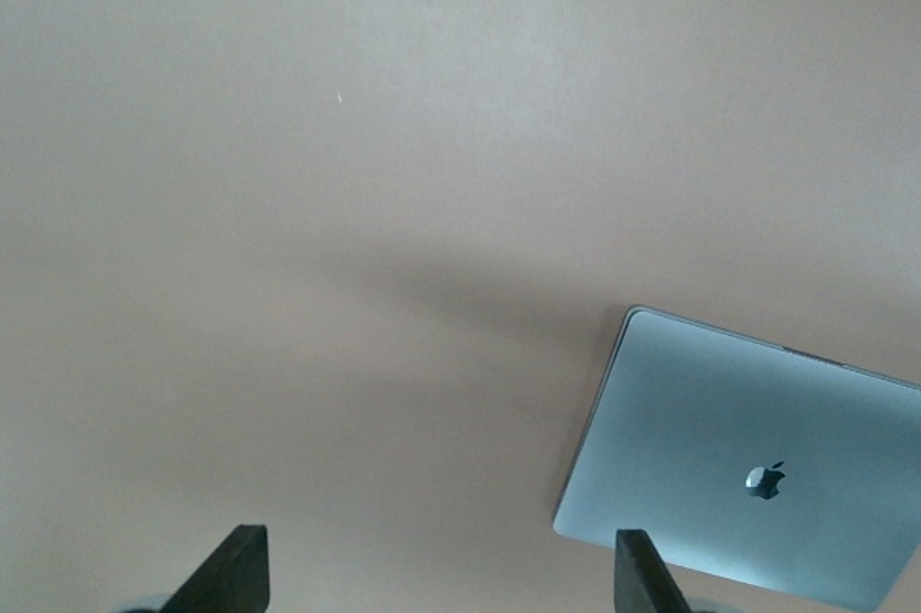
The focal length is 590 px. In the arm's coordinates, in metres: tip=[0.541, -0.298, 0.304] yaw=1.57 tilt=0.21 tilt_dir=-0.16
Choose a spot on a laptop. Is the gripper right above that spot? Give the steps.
Laptop: at (778, 469)
Going straight down, the gripper lands at: (480, 279)
Error right in the picture: about 0.245 m
Error up in the picture: about -0.164 m
Picture right, in the arm's axes = (cos(yaw), sin(yaw)) = (cos(1.57), sin(1.57)) = (0.001, 1.000)
Picture up, in the arm's axes = (-sin(yaw), cos(yaw)) = (-1.000, 0.001)
Move = error right * picture right + error up * picture up = 0.245 * (0.001, 1.000) + (-0.164) * (-1.000, 0.001) = (0.164, 0.245) m
Goal = tip + move = (0.541, -0.298) + (0.164, 0.245) = (0.705, -0.053) m
Length of the move = sqrt(0.164^2 + 0.245^2) = 0.295 m
Lined up (within 0.02 m)? 0.295 >= 0.02, so no
